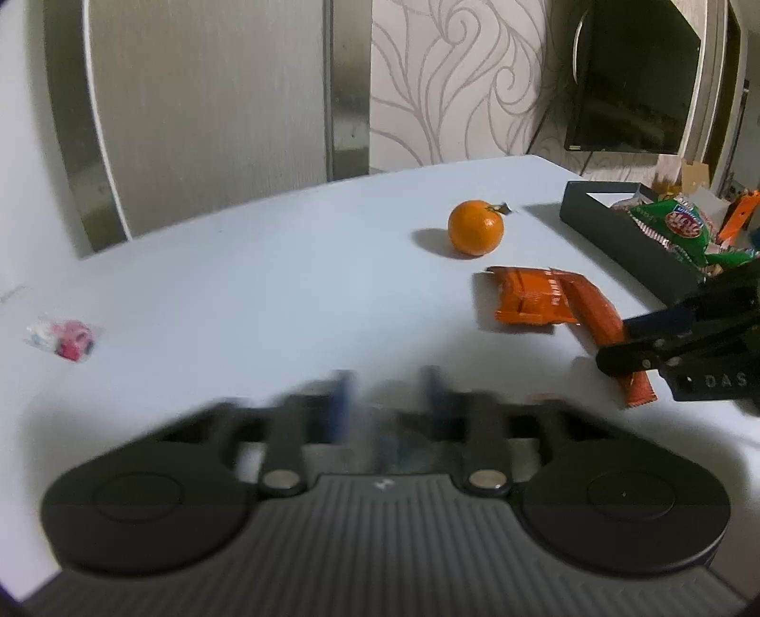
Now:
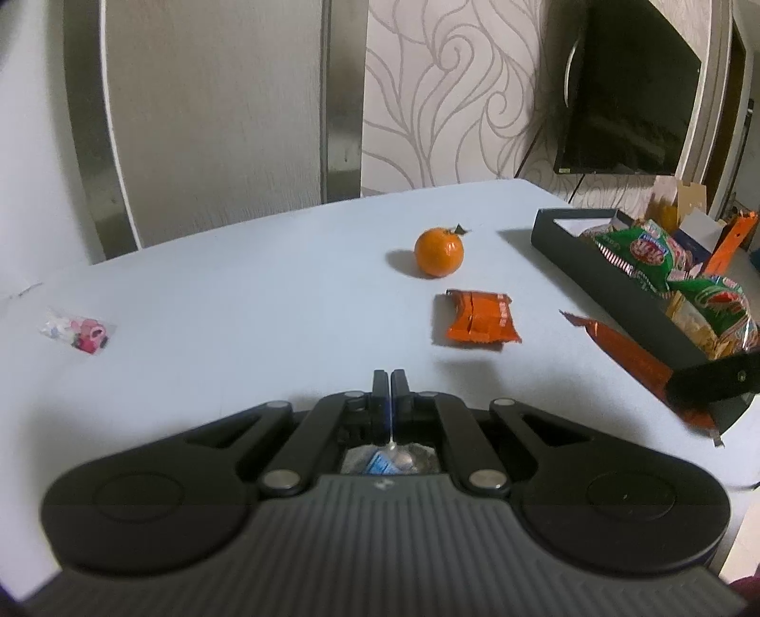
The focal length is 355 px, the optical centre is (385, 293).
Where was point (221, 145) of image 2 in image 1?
[218, 124]
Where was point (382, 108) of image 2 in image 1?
[388, 83]
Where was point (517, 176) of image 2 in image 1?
[528, 153]
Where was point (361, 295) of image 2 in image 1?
[389, 277]
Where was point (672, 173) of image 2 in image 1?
[675, 152]
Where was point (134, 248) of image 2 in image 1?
[124, 239]
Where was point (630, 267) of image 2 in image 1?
[666, 240]
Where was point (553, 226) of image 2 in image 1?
[585, 198]
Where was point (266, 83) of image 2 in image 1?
[265, 56]
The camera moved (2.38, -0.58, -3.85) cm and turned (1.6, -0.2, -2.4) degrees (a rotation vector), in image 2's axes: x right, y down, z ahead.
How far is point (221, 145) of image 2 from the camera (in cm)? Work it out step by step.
In image 1: (218, 124)
Lens distortion: too large to triangulate
Depth by eye ≈ 38.7 cm
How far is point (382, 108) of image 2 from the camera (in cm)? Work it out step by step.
In image 1: (388, 83)
Lens distortion: too large to triangulate
Depth by eye ≈ 51.2 cm
